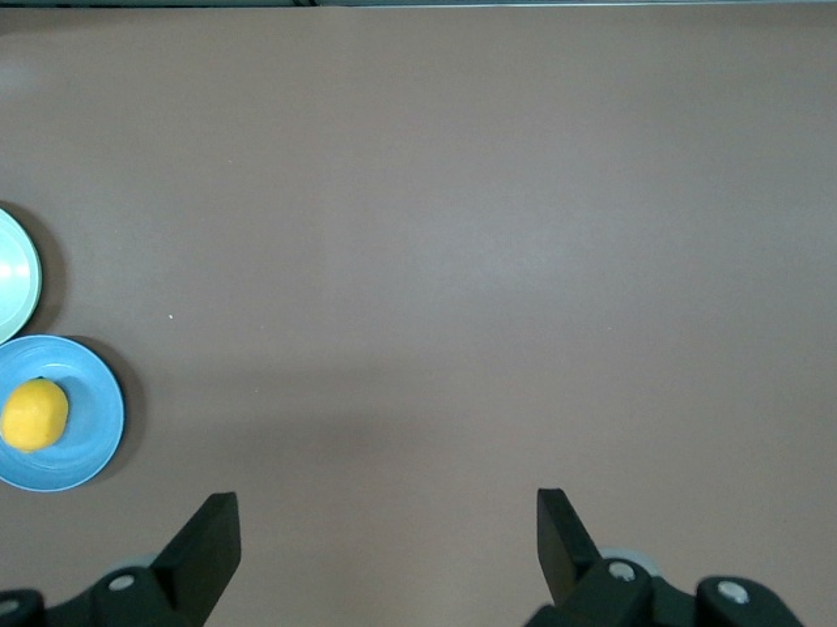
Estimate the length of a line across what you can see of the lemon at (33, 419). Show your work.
Real size ≈ 8.7 cm
Endpoints: (18, 450), (53, 381)
Size in pixels = √((53 − 18)² + (450 − 381)²) = 77 px
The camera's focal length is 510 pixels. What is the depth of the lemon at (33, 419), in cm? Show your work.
Distance = focal length × real size ÷ size in pixels = 510 × 8.7 ÷ 77 = 57.6 cm
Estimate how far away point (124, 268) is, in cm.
64.2
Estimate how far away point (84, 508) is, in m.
0.659
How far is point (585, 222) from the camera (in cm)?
63.6
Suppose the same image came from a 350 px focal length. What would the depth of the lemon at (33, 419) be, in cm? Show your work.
Distance = focal length × real size ÷ size in pixels = 350 × 8.7 ÷ 77 = 39.5 cm
